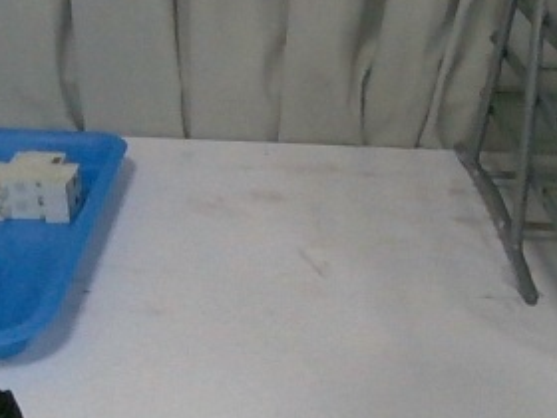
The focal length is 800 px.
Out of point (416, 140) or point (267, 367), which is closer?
point (267, 367)

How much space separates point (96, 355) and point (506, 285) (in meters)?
0.306

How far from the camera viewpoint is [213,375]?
49.8cm

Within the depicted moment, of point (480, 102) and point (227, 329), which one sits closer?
point (227, 329)

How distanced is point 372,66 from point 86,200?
0.978 feet

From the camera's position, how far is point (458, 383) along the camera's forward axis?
0.502m

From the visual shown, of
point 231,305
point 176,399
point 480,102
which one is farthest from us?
point 480,102

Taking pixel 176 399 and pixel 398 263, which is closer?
pixel 176 399

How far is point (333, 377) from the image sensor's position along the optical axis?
1.644ft

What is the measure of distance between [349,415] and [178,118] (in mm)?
414

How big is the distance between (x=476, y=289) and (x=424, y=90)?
252 millimetres

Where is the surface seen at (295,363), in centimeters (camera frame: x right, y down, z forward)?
(1.1, 10.0, 51.1)

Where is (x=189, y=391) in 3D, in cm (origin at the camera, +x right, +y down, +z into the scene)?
(-5.4, 11.2, 48.4)

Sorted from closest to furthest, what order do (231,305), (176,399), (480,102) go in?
1. (176,399)
2. (231,305)
3. (480,102)

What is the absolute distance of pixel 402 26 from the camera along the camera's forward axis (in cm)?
73.3

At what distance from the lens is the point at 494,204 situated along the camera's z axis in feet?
2.281

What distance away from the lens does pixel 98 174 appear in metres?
0.713

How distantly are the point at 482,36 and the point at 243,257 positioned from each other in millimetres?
314

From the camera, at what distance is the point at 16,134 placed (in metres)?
0.741

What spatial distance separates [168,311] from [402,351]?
0.538 feet

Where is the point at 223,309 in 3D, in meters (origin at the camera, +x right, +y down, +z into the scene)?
(-0.039, 0.071, 0.561)

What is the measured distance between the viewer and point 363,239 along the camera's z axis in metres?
0.652

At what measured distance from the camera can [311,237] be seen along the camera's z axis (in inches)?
25.65
